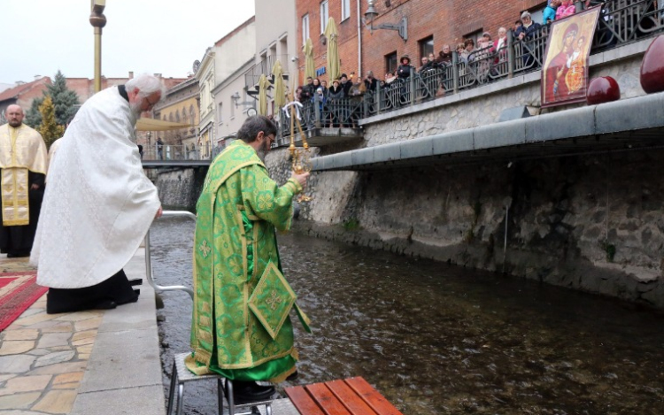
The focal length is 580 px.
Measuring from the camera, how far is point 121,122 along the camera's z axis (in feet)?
15.1

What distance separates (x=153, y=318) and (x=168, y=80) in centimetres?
7392

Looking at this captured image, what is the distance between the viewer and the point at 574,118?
6.62 meters

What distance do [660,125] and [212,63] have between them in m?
43.1

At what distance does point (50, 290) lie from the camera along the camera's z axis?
484 centimetres

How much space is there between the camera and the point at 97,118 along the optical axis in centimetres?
458

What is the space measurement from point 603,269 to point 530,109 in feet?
11.6

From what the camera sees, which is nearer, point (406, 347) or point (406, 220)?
point (406, 347)

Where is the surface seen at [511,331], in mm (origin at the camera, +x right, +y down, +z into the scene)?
(1943, 1343, 6309)

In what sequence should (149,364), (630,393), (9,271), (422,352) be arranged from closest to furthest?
(149,364) → (630,393) → (422,352) → (9,271)

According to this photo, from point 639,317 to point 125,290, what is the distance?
5.63 meters

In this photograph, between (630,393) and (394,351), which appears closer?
(630,393)

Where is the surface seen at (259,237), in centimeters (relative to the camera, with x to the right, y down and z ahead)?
(-37, 15, 299)

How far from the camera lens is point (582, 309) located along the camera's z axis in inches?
282

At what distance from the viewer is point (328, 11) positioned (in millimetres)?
23203

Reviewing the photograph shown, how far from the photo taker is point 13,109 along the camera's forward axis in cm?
789

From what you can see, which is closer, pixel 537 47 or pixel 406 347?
pixel 406 347

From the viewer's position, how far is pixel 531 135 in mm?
7254

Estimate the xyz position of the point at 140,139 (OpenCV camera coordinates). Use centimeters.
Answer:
(-2204, -784, 6694)

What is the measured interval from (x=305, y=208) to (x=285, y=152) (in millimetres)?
3850

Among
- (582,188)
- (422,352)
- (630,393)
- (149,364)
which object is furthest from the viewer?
(582,188)

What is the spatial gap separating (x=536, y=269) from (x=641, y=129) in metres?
3.60

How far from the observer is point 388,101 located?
1587 centimetres
